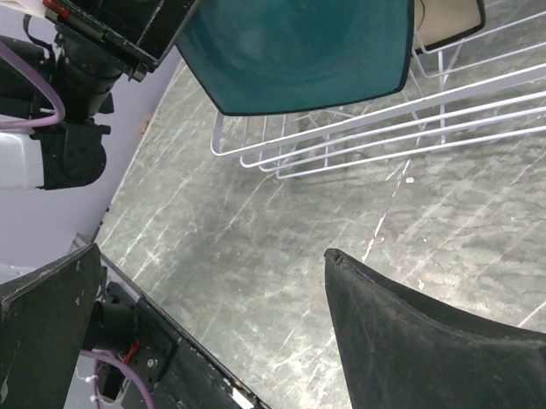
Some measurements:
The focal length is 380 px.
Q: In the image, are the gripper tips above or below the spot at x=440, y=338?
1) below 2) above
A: 2)
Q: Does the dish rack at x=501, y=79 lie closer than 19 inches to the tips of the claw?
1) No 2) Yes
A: 2)
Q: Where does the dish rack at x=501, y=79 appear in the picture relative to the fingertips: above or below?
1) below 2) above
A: 2)
